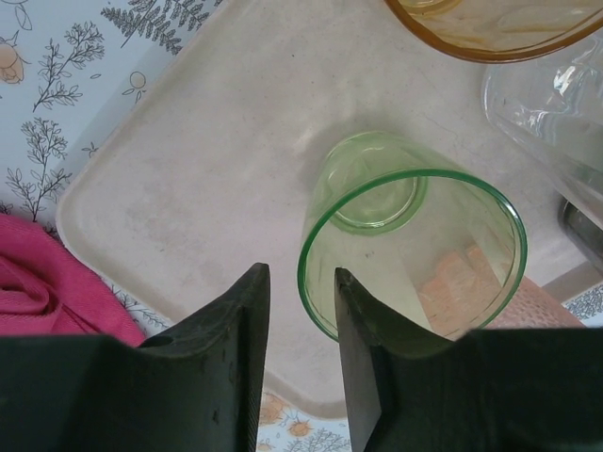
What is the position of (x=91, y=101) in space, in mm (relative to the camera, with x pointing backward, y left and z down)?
(-194, 109, -67)

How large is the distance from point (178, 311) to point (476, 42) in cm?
23.7

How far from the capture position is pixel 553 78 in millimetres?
186

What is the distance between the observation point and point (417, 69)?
0.604 feet

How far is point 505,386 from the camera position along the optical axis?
0.101 ft

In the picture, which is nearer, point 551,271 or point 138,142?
point 138,142

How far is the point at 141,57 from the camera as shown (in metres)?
0.184

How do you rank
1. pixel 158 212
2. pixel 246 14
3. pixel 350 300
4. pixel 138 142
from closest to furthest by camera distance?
pixel 350 300, pixel 246 14, pixel 138 142, pixel 158 212

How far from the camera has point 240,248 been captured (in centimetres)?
23.6

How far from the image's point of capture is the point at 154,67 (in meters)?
0.186

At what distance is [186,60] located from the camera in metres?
0.182

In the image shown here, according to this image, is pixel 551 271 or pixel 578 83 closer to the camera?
pixel 578 83

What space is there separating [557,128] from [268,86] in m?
0.157

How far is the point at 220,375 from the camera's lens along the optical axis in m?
0.063

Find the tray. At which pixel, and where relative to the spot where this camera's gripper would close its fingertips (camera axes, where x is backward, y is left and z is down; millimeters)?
(189, 169), offset (-61, 63, -51)

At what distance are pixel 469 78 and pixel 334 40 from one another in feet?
0.235

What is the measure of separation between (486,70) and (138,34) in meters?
0.174

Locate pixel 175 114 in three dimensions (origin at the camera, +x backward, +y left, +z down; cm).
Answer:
(-19.5, 6.5, -6.0)
